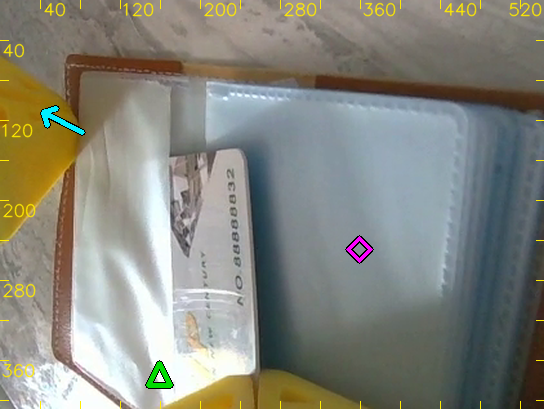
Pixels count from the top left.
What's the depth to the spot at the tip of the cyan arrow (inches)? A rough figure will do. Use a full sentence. The estimated depth of the spot at the tip of the cyan arrow from the camera is 5 inches.
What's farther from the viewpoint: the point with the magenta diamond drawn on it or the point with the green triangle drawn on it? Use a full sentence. Between the point with the magenta diamond drawn on it and the point with the green triangle drawn on it, the greater distance from the camera belongs to the point with the green triangle drawn on it.
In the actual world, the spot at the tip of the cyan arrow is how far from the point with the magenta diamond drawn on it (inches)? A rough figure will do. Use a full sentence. Straight-line distance, the spot at the tip of the cyan arrow to the point with the magenta diamond drawn on it: 4 inches.
